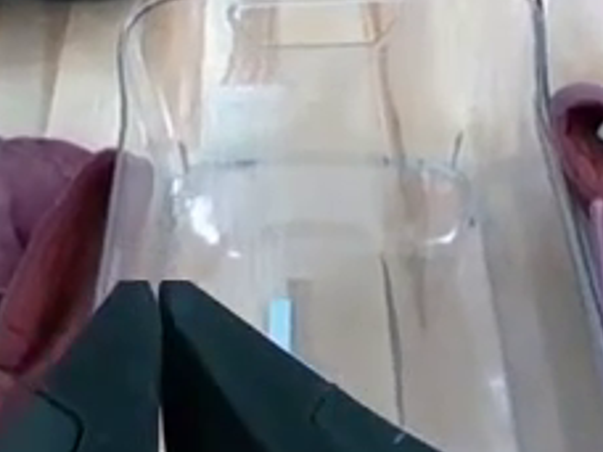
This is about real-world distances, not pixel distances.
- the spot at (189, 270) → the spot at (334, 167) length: 4 inches.
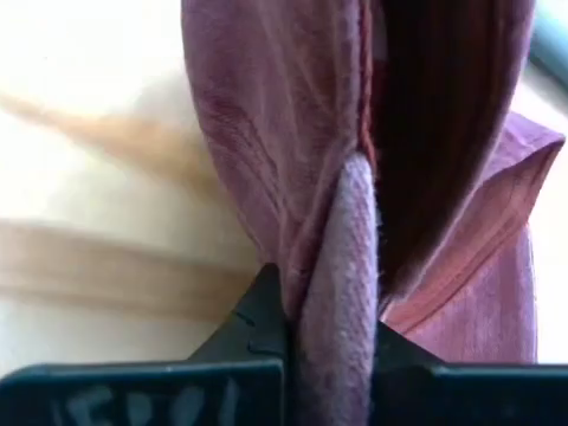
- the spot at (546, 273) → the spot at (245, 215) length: 11 inches.
